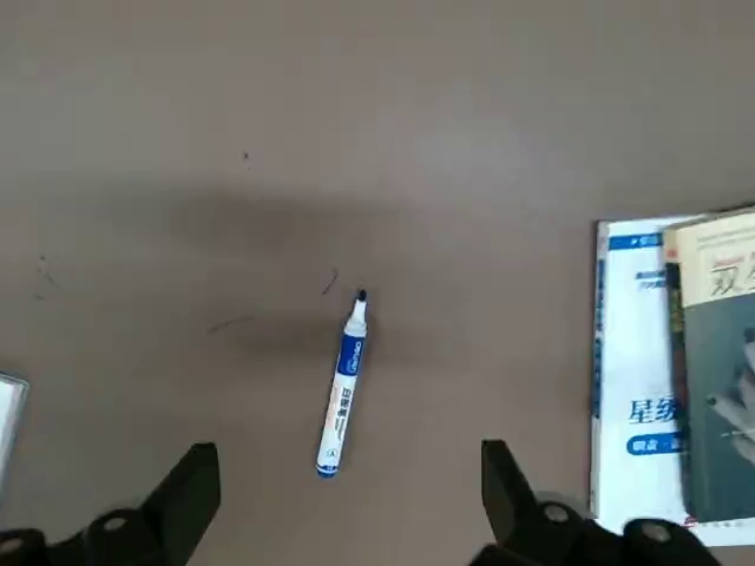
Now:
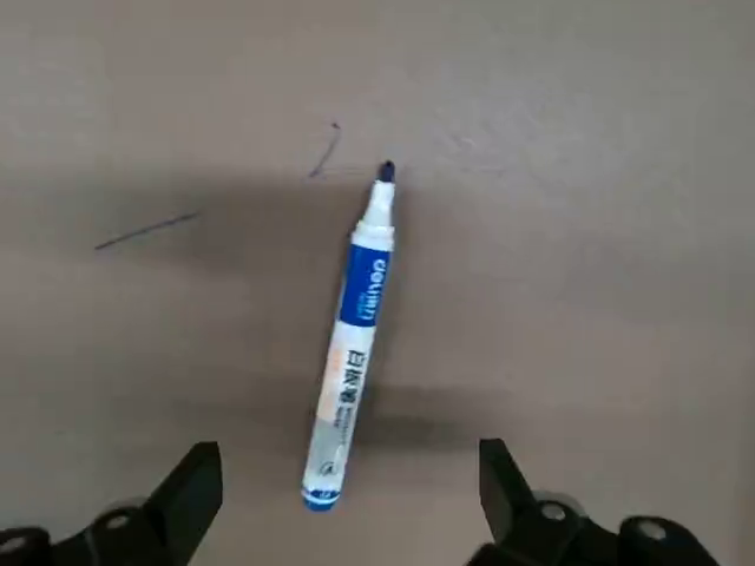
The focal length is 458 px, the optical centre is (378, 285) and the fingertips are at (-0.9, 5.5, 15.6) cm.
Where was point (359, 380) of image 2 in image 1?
[348, 404]
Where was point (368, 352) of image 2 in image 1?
[352, 389]
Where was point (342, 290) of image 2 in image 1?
[339, 357]
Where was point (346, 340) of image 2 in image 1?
[341, 383]
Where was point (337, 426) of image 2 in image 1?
[336, 429]
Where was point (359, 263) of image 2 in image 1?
[347, 343]
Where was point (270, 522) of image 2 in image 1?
[296, 485]
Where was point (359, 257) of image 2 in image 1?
[347, 340]
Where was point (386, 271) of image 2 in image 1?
[362, 347]
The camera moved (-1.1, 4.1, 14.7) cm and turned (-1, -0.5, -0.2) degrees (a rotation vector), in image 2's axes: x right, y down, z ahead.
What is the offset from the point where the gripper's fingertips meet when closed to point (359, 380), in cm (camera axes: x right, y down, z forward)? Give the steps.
Match in image 1: (348, 404)
Lens distortion: small
Corrected for the turn = (348, 404) rotated by (1, 0.5, 0.2) degrees = (352, 395)
Disparity in y = 395 - 380 = 15 px
Pixels from centre = 395 - 285 = 110 px
Depth = (focal length * move down - pixels from centre * move ahead) / disparity = (458 * 4.1 - 110 * 14.7) / 15 = (1877.8 - 1617) / 15 = 260.8 / 15 = 17.4 cm
Right of the camera = (x - centre x) * depth / focal length = (359 - 378) * 17.4 / 458 = -0.7 cm
Down from the camera = (y - centre y) * depth / focal length = (380 - 285) * 17.4 / 458 = 3.6 cm
From the fingertips = (right, down, depth) - fingertips = (-0.7, 3.6, 17.4) - (-0.9, 5.5, 15.6) = (0.2, -1.9, 1.8) cm
Between the fingers? no
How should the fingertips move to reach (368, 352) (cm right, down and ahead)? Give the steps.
Match in image 1: (352, 389)
Lens distortion: small
Corrected for the turn = (352, 389) rotated by (1, 0.5, 0.2) degrees = (356, 380)
Disparity in y = 380 - 352 = 28 px
Pixels from centre = 380 - 285 = 95 px
Depth = (focal length * move down - pixels from centre * move ahead) / disparity = (458 * 4.1 - 95 * 14.7) / 28 = (1877.8 - 1396.5) / 28 = 481.3 / 28 = 17.2 cm
Right of the camera = (x - centre x) * depth / focal length = (368 - 378) * 17.2 / 458 = -0.4 cm
Down from the camera = (y - centre y) * depth / focal length = (352 - 285) * 17.2 / 458 = 2.5 cm
From the fingertips = (right, down, depth) - fingertips = (-0.4, 2.5, 17.2) - (-0.9, 5.5, 15.6) = (0.5, -3.0, 1.6) cm
Between the fingers? no
